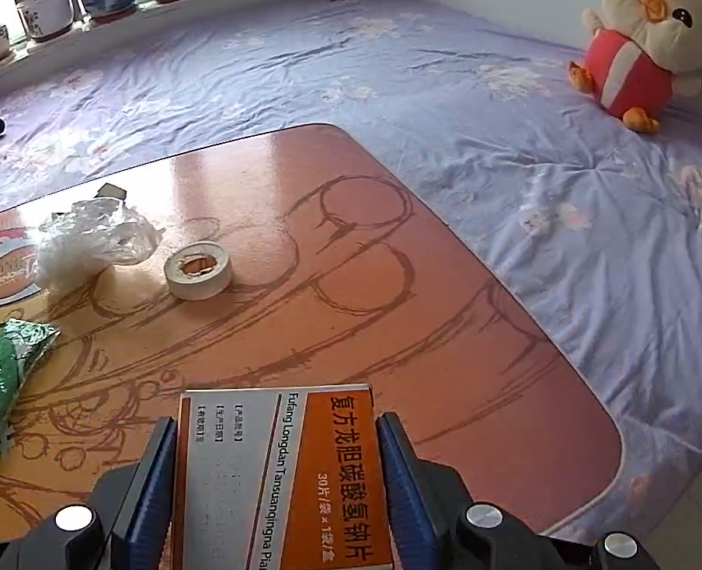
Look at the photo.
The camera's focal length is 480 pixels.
- The spot at x=352, y=89 nearer to the lens than the flat orange-and-grey medicine box at pixel x=283, y=485? Reply YES or NO.
- NO
- how much farther is the spot at x=315, y=26 compared to the spot at x=425, y=480
- Approximately 141.1 centimetres
- Estimate the real-world distance between the spot at x=315, y=26 and the flat orange-and-grey medicine box at pixel x=283, y=485.
- Approximately 169.9 centimetres
- Please estimate how far the spot at x=339, y=62 lies from the spot at x=653, y=57.
- Approximately 83.6 centimetres
- please estimate depth for the spot at x=653, y=57
- Approximately 84.0 centimetres
- Please determine how far apart the spot at x=352, y=89 and the spot at x=471, y=178 are.
- Approximately 45.3 centimetres
- Can you tell me whether the spot at x=339, y=62 or the spot at x=471, y=178 is closer to the camera?
- The spot at x=471, y=178
